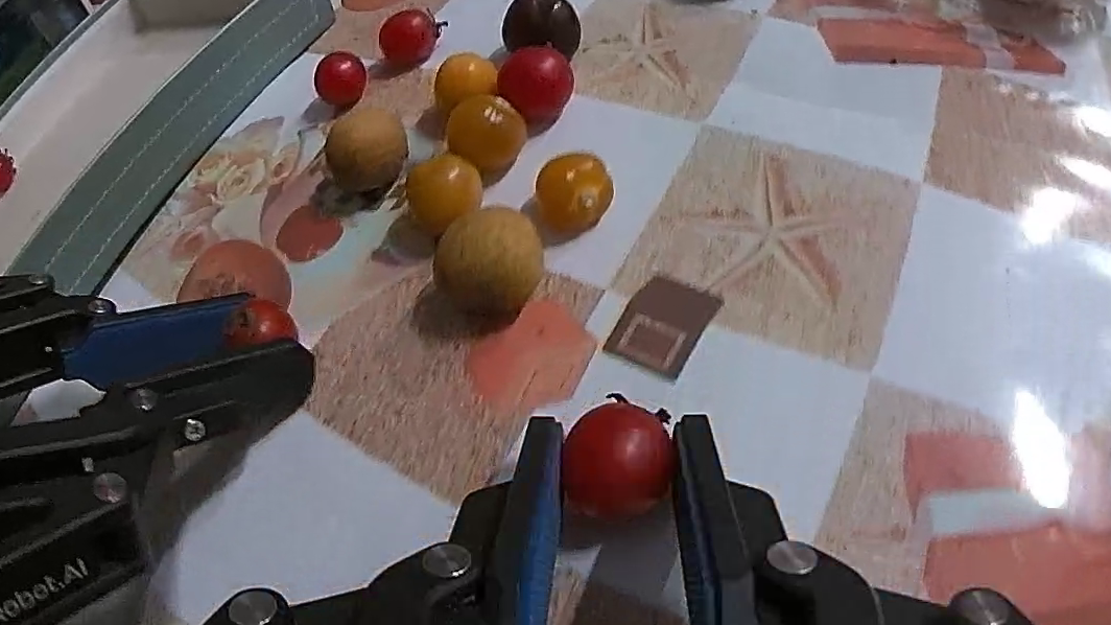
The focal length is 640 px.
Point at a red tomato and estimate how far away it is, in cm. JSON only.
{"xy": [620, 452], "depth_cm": 10.6}
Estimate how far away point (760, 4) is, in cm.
21.9
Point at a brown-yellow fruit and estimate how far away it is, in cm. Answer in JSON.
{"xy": [487, 263], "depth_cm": 14.1}
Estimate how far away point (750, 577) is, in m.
0.073
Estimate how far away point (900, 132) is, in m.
0.173
